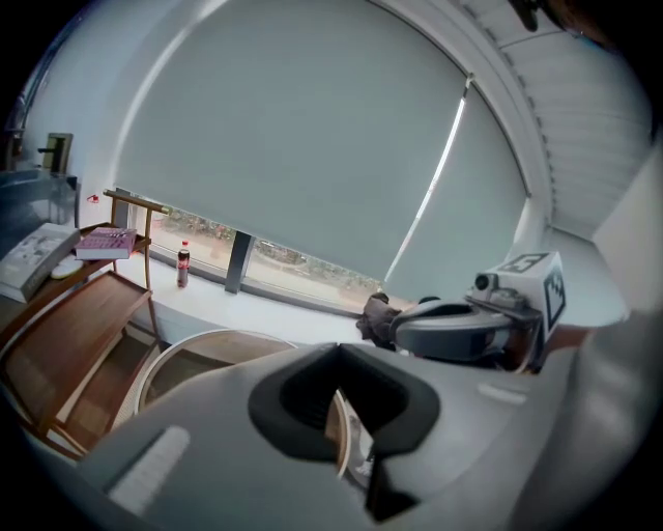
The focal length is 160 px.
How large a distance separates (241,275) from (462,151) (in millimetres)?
1598

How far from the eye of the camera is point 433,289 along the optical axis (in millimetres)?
1149

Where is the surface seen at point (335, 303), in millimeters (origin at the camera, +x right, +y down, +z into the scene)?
(-15, 270, 1100)

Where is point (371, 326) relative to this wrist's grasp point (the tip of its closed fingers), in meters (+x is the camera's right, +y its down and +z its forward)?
(0.207, 0.327, 0.823)

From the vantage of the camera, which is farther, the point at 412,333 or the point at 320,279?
the point at 320,279

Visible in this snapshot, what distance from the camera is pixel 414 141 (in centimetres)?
66.3

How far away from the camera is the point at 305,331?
78.4 centimetres

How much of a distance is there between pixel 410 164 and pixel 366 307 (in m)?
0.934

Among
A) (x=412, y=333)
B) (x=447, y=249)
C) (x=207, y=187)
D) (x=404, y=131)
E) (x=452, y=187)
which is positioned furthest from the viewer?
(x=447, y=249)

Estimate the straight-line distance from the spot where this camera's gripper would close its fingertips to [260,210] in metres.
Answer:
0.688

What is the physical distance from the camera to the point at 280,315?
80.2 centimetres

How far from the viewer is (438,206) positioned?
0.861 meters

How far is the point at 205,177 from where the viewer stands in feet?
1.647

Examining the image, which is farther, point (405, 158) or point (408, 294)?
point (408, 294)

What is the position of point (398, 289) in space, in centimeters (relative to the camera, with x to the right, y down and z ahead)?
(42.1, 16.6, 102.8)

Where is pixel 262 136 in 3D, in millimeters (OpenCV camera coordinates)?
(-315, -547, 508)

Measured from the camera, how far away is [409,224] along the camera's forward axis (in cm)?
85.1

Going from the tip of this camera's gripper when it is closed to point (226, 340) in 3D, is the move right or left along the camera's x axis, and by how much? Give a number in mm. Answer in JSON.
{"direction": "left", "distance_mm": 433}

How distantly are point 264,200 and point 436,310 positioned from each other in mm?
713

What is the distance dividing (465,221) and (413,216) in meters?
0.556

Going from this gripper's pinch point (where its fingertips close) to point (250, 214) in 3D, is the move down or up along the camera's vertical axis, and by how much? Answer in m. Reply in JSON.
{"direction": "up", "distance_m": 0.282}

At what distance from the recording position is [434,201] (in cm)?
83.9

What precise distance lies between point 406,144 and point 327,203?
1.783ft

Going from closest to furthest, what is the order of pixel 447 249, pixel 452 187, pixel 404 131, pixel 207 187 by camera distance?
pixel 207 187
pixel 404 131
pixel 452 187
pixel 447 249

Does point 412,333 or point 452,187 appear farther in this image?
point 452,187

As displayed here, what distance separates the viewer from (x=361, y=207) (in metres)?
0.741

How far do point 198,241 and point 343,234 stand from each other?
85.6 centimetres
